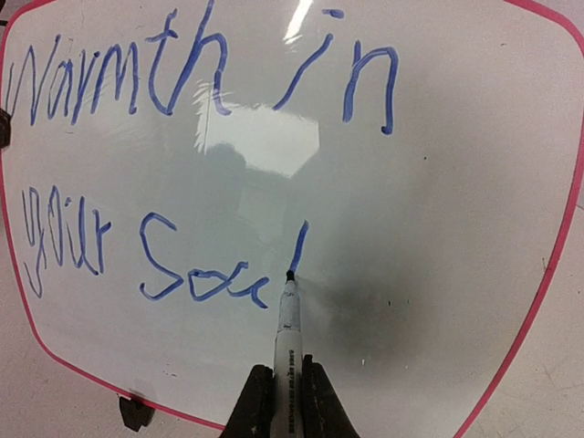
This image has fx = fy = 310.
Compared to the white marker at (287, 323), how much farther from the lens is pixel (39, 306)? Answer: 79 millimeters
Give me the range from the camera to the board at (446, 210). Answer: 118 millimeters
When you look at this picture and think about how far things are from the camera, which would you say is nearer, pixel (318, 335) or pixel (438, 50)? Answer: pixel (438, 50)
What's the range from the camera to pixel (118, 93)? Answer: 129 millimeters
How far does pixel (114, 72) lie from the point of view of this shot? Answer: 126 millimeters
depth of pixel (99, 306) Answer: 171 millimeters
